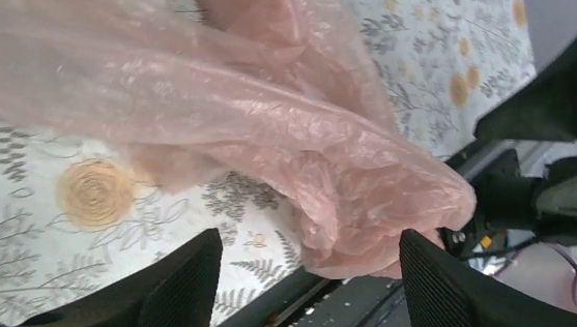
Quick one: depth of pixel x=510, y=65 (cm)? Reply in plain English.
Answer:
The estimated depth of pixel x=510, y=65 from the camera is 59.6 centimeters.
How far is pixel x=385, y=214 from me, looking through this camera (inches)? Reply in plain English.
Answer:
In this image, the depth of pixel x=385, y=214 is roughly 12.8 inches.
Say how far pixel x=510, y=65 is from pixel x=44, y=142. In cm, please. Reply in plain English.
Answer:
The segment joining pixel x=510, y=65 and pixel x=44, y=142 has a length of 57.4 centimeters.
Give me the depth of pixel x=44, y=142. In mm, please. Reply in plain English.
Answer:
Looking through the camera, pixel x=44, y=142 is about 242 millimeters away.
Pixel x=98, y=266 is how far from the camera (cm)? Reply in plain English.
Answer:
From the lens, pixel x=98, y=266 is about 25.6 centimeters away.
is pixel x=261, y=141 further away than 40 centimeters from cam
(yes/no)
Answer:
no
